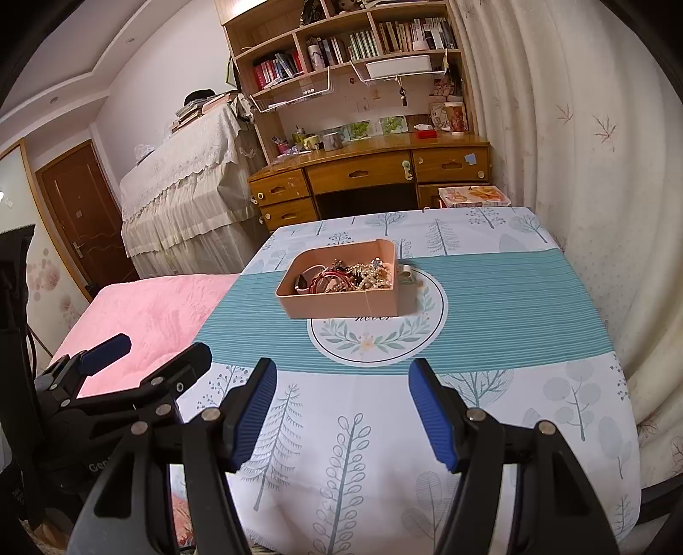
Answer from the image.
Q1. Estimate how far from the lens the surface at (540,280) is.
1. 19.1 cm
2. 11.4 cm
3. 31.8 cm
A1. 3.

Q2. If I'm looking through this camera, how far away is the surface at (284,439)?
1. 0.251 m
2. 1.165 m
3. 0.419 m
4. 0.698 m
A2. 1.

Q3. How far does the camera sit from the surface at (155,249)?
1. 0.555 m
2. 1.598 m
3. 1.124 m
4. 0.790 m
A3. 2.

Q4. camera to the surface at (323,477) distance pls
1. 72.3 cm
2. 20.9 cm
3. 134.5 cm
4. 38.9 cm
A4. 2.

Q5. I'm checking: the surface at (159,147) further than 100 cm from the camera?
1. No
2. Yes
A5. 2.

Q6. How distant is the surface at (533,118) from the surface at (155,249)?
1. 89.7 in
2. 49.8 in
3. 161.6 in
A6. 1.

